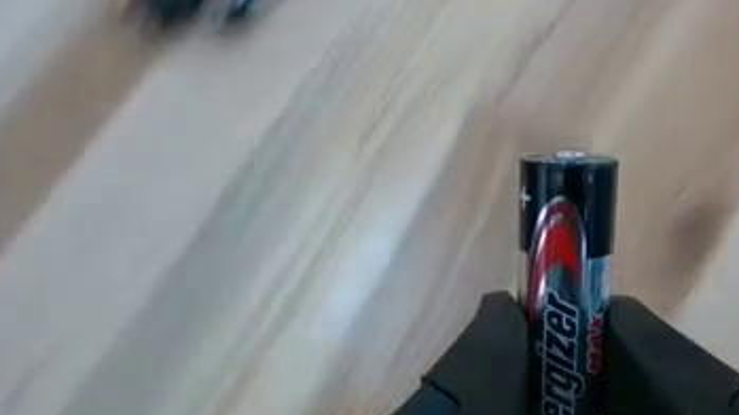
**Question:** what's the real distance the point at (570, 286) to the point at (373, 106)
**Answer:** 12.6 cm.

**Question:** How far apart are the point at (28, 261) and the point at (515, 187) in real space, point to point?
**Answer:** 14.0 cm.

**Question:** Between the point at (373, 106) and the point at (570, 286), which is nearer the lens?
**Answer:** The point at (570, 286).

**Question:** how far the point at (225, 87) from the point at (629, 32)
**Answer:** 12.2 cm.

**Question:** Please tell me the depth of the point at (225, 87) as seen from the camera.
**Answer:** 21.6 cm.

**Question:** Figure out the depth difference between the point at (28, 261) and the closer point at (555, 375)
**Answer:** 12.3 cm.

**Question:** If I'm looking through this camera, how far away is the point at (629, 32)?
**Answer:** 19.7 cm.

